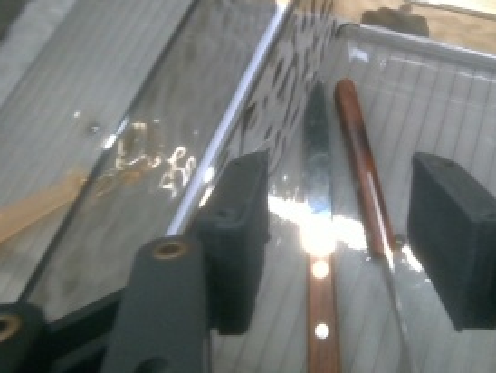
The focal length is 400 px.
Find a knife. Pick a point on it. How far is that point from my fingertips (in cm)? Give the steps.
Where the fingertips would meet: pixel (336, 179), depth ≈ 11.2 cm
Knife: pixel (317, 232), depth ≈ 20.8 cm
Forward = object depth - fingertip depth = 20.8 - 11.2 = 9.6 cm
Right of the fingertips ≈ -0.2 cm
Down from the fingertips ≈ 3.4 cm
Total distance = √(forward² + right² + down²) = √(9.6² + (-0.2)² + 3.4²) = 10.2 cm
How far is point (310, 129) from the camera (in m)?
0.232
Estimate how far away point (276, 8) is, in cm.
26.7
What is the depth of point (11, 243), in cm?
22.3
